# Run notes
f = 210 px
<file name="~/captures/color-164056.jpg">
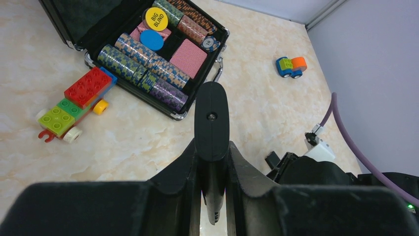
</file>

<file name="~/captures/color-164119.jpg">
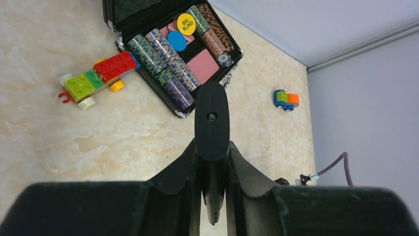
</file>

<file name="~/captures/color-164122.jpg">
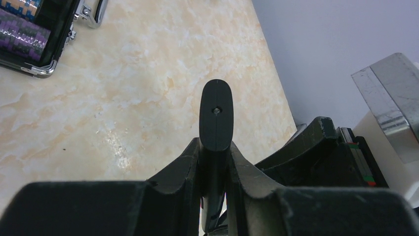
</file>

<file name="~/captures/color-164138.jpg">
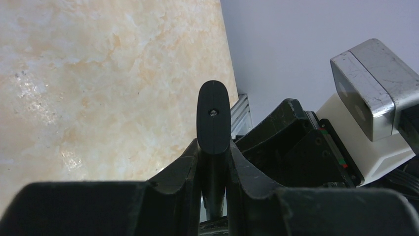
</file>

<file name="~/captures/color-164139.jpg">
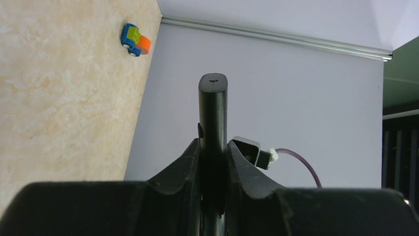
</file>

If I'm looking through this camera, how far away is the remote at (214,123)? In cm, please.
The remote at (214,123) sits about 10.5 centimetres away.
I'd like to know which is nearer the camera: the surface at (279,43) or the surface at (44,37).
The surface at (44,37) is closest.
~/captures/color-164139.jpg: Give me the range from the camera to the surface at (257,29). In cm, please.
It's about 87.2 centimetres away.
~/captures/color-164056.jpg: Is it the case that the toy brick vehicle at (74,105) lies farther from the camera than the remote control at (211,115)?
yes
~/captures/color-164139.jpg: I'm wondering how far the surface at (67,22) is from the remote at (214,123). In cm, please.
It's about 40.5 centimetres.
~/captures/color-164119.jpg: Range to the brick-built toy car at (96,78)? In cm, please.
Depth: 35.4 centimetres.
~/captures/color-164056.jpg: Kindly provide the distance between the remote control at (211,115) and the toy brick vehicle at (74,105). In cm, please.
Best guess: 31.0 centimetres.
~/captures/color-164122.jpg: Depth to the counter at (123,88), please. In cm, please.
I'd say 32.9 centimetres.
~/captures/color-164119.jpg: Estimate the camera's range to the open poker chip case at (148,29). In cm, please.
Somewhere near 44.6 centimetres.
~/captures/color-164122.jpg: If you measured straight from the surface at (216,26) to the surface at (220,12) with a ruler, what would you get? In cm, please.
That's roughly 5.5 centimetres.
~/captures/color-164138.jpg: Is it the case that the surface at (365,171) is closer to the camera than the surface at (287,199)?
no
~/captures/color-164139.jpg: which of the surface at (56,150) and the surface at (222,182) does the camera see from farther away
The surface at (56,150) is further.
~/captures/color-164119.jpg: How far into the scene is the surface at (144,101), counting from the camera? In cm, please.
Maybe 44.8 centimetres.
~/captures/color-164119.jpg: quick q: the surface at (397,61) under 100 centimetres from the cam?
yes
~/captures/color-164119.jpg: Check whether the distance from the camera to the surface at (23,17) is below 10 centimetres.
no
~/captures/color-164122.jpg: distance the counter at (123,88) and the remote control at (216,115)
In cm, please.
Roughly 27.7 centimetres.
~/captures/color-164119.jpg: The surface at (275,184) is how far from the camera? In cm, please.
About 7.9 centimetres.
